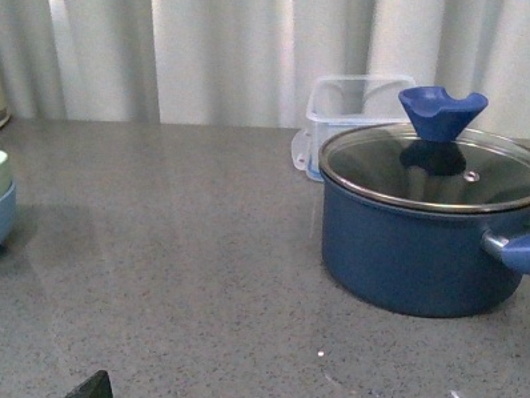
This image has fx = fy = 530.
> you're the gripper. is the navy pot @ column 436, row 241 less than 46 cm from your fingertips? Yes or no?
Yes.
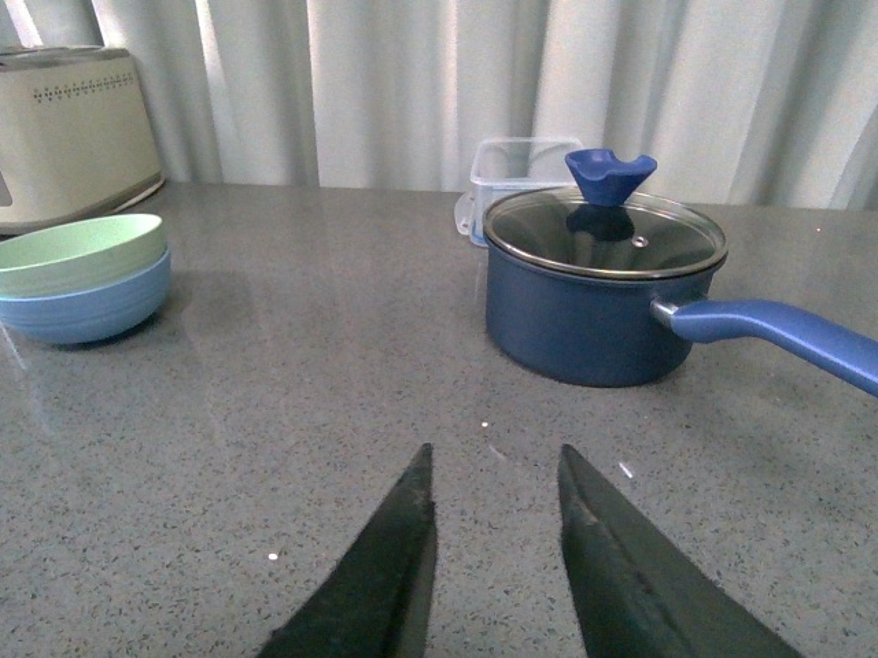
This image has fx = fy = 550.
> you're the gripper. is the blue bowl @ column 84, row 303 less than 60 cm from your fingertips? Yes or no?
Yes.
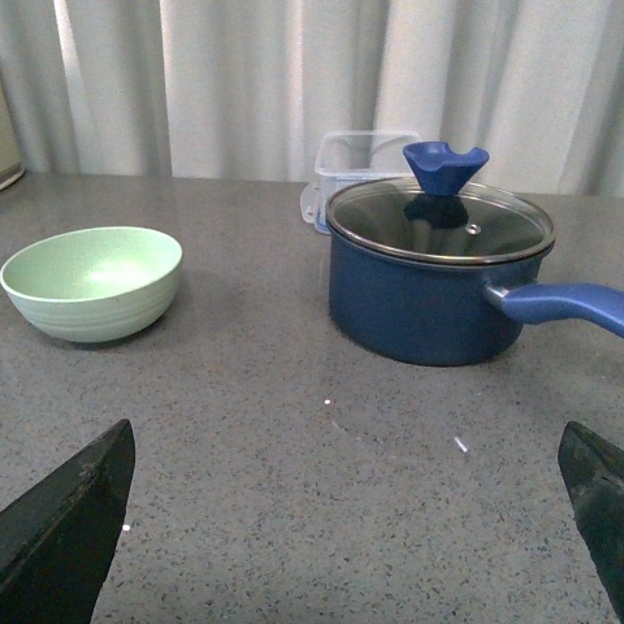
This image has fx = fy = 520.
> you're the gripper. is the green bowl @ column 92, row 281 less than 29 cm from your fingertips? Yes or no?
No.
